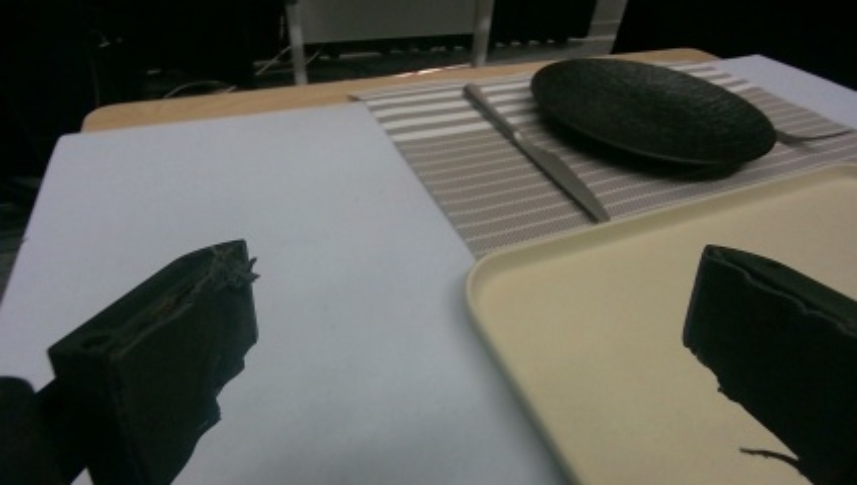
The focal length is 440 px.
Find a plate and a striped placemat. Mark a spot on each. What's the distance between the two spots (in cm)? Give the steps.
Plate: at (637, 106), depth ≈ 41.9 cm
Striped placemat: at (504, 207), depth ≈ 29.9 cm
Difference in the image plane ≈ 18.3 cm
Depth difference = 41.9 - 29.9 = 12.0 cm
Distance = √(difference in the image plane² + depth difference²) = √(18.3² + 12.0²) = 21.9 cm
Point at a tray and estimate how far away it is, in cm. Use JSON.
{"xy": [579, 298], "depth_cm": 23.7}
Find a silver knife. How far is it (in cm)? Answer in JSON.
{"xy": [558, 170], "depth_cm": 33.1}
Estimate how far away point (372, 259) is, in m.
0.254
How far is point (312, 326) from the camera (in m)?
0.217
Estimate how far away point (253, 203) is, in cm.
28.6
